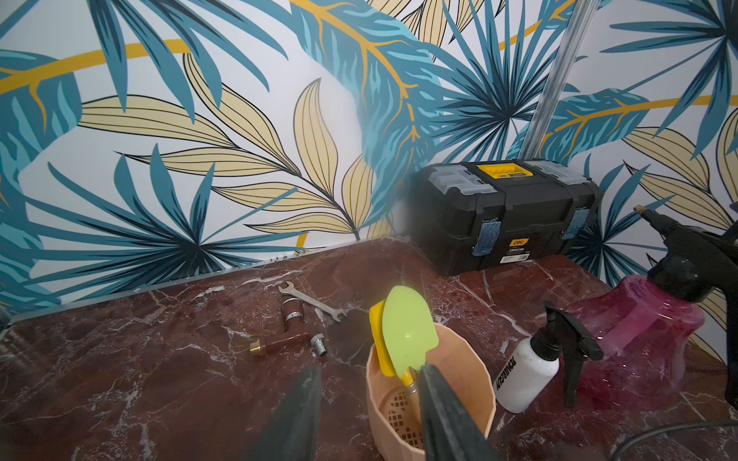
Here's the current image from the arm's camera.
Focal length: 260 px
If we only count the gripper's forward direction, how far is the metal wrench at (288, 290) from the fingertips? 33.9 cm
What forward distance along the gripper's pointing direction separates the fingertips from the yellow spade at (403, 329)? 17.0 cm
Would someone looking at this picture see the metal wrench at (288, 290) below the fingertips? No
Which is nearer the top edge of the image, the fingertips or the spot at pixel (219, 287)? The spot at pixel (219, 287)
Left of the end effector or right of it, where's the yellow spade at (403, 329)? Right
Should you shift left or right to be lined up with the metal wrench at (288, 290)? Left
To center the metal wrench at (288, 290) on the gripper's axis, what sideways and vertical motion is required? 15.7 cm left, 24.1 cm down
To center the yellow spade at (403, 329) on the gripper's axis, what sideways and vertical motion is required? 4.4 cm right, 15.9 cm down
